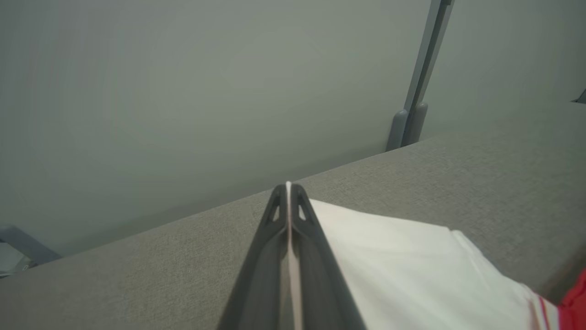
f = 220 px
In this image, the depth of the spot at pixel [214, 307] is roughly 6 inches.
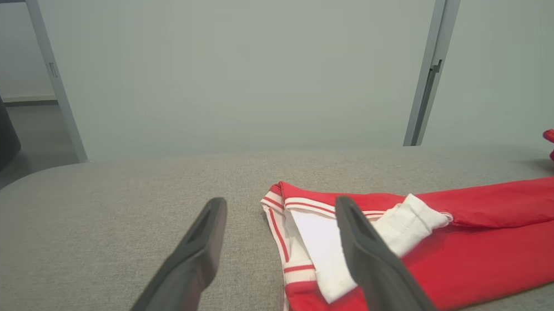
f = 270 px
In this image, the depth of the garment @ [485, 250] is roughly 10 inches.
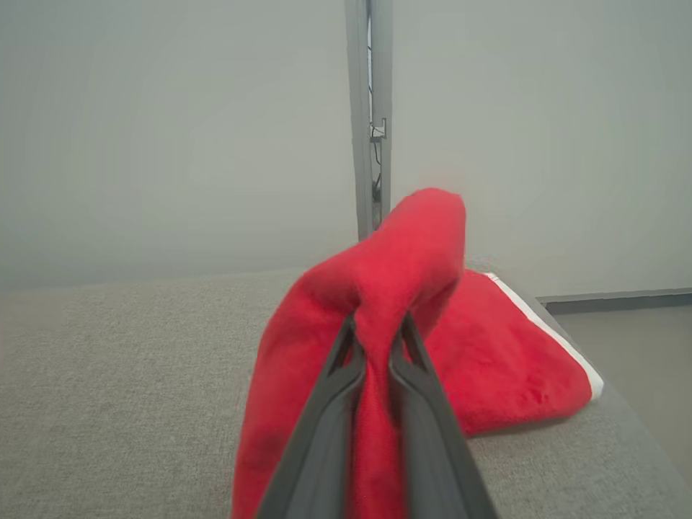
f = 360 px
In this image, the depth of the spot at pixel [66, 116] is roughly 25 inches.
